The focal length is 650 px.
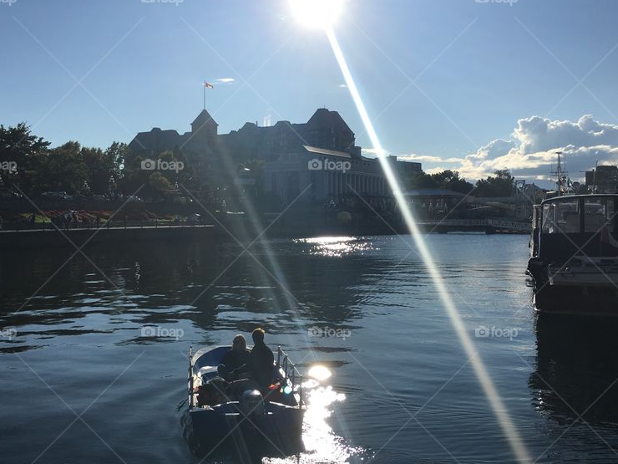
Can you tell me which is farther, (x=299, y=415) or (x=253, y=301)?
(x=253, y=301)

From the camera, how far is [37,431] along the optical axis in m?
16.0

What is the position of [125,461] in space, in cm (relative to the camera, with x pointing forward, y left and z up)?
(1416, 398, -497)

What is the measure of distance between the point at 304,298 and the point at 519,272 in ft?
93.1

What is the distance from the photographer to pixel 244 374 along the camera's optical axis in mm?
15494

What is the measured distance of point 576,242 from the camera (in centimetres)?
3250

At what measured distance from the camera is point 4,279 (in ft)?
157

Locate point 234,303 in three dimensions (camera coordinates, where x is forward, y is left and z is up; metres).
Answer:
(39.39, 4.54, -4.32)

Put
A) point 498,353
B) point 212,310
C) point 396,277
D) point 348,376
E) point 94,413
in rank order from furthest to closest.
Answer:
point 396,277, point 212,310, point 498,353, point 348,376, point 94,413

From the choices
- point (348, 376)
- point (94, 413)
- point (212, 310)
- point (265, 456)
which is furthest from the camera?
point (212, 310)

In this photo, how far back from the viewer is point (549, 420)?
16878 mm

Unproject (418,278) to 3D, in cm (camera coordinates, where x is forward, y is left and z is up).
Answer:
(5486, -933, -397)

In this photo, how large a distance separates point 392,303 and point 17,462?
91.6 feet

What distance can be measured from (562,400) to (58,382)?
50.1 feet

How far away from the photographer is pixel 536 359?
24.2 meters

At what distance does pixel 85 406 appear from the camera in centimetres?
1799

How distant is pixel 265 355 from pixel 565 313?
1988 cm

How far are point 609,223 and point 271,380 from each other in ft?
79.1

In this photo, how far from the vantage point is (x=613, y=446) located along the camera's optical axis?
14921 mm

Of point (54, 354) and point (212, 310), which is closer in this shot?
point (54, 354)

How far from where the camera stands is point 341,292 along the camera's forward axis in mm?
45350

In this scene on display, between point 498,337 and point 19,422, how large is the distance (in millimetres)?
20008

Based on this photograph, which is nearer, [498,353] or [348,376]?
[348,376]
